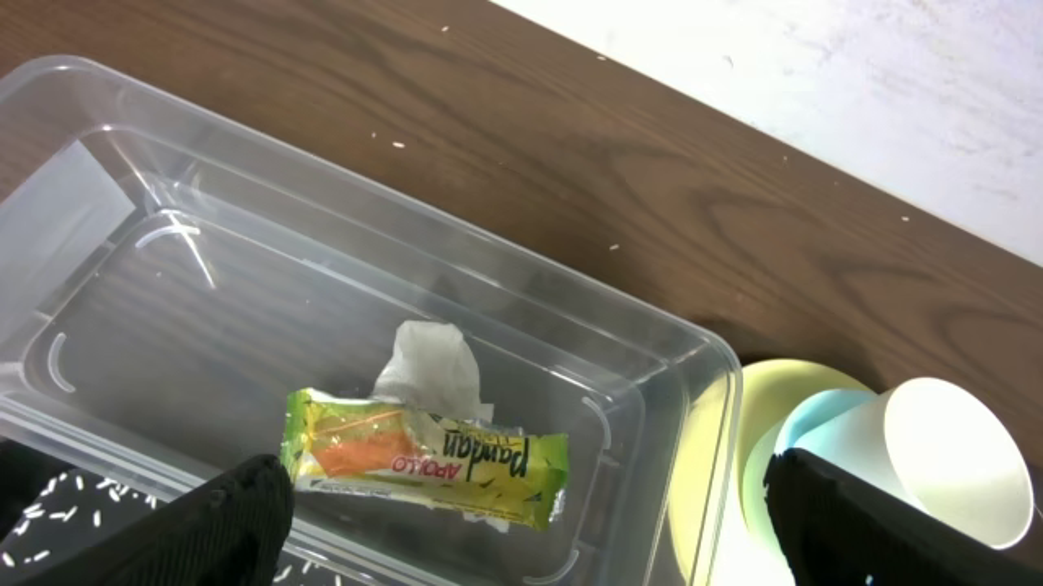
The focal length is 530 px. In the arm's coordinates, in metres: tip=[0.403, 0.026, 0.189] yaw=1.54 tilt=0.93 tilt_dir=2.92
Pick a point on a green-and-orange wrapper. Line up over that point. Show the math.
Green-and-orange wrapper: at (375, 448)
Where the gripper would land: (429, 522)
Error right in the image ≈ -0.030 m
Error up in the image ≈ 0.030 m
Image right, in the arm's axes = (cos(yaw), sin(yaw)) = (cos(1.54), sin(1.54)) = (0.031, 1.000)
Image up, in the arm's axes = (-sin(yaw), cos(yaw)) = (-1.000, 0.031)
Move = error right × image right + error up × image up = -0.030 × (0.031, 1.000) + 0.030 × (-1.000, 0.031) = (-0.031, -0.029) m
Target = tip + move = (0.403, 0.026) + (-0.031, -0.029) = (0.372, -0.003) m
Length of the move = √((-0.031)² + (-0.029)²) = 0.042 m
Lined up before moving (within 0.02 m)? 0.042 ≥ 0.02, so no
